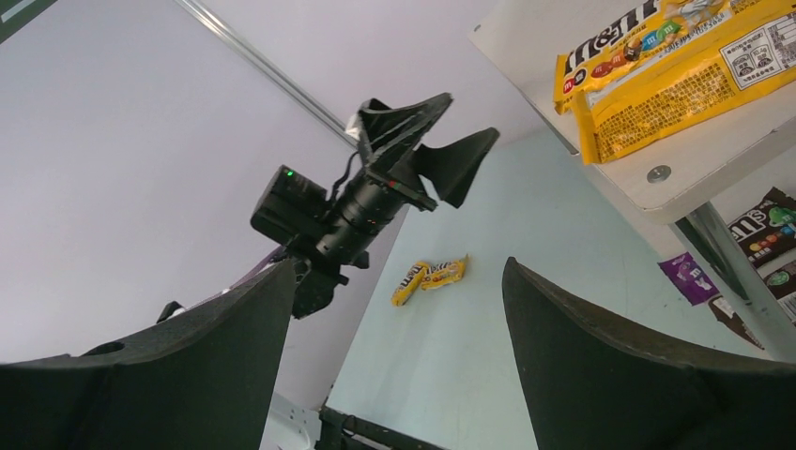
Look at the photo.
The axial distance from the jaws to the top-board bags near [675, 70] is 5 inches.
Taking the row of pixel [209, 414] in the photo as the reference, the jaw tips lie above it.
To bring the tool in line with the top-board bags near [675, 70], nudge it right.
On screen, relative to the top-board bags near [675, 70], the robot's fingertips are lower.
